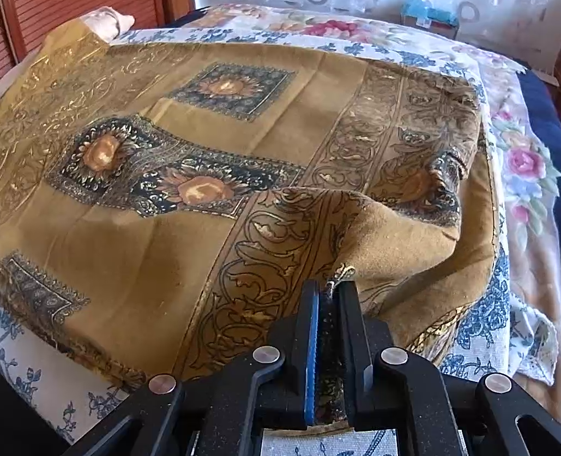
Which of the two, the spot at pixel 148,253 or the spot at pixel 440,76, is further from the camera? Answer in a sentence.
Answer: Out of the spot at pixel 148,253 and the spot at pixel 440,76, the one further from the camera is the spot at pixel 440,76.
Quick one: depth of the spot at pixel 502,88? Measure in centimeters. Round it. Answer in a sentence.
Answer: The estimated depth of the spot at pixel 502,88 from the camera is 83 centimeters.
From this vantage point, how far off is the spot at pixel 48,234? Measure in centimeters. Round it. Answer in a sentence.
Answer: The spot at pixel 48,234 lies at roughly 18 centimeters from the camera.
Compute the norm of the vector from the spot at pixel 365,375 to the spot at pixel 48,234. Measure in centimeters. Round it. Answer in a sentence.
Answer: The estimated distance from the spot at pixel 48,234 to the spot at pixel 365,375 is 20 centimeters.
